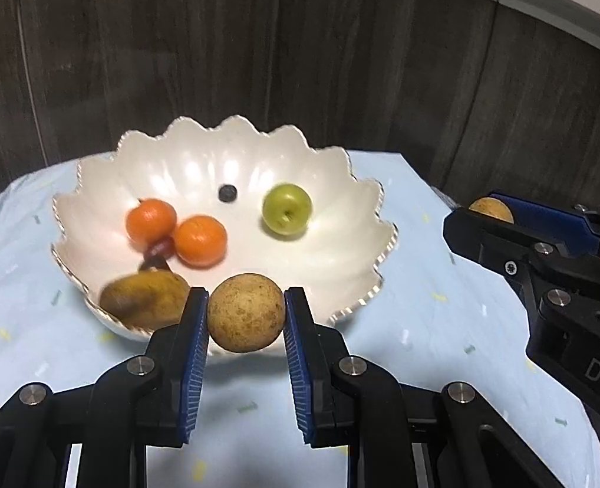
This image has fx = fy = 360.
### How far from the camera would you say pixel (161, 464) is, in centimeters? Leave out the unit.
18.9

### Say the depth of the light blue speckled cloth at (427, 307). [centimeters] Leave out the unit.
31.9

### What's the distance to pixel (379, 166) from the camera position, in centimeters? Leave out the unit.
48.0

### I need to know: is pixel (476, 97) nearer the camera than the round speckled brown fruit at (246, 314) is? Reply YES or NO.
NO

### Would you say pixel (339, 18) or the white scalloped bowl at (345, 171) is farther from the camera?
pixel (339, 18)

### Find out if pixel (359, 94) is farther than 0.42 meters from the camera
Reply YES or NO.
YES

